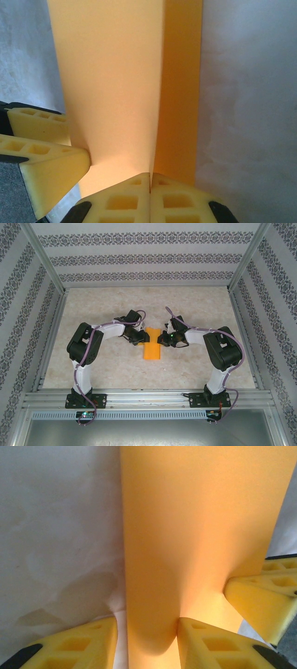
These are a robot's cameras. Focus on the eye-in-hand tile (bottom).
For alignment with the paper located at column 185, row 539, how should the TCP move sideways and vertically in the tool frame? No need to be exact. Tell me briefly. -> Slide 20 millimeters to the right and 40 millimeters up.
